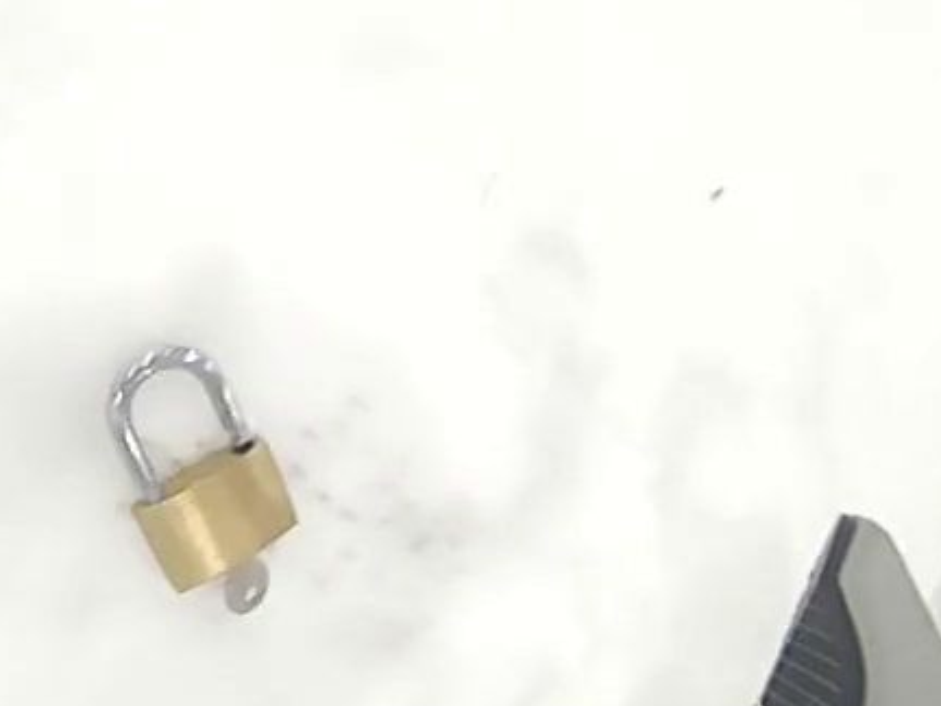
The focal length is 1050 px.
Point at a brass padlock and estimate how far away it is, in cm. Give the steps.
Location: (225, 506)
Edges: (133, 514), (267, 446)
Size in pixels = sqrt((267 - 133)**2 + (514 - 446)**2) = 150 px
Physical size ~ 4.5 cm
Depth = focal length * physical size / size in pixels = 1050 * 4.5 / 150 = 31.5 cm
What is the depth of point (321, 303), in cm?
32.8
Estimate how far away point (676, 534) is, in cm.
46.2
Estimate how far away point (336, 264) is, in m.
0.325
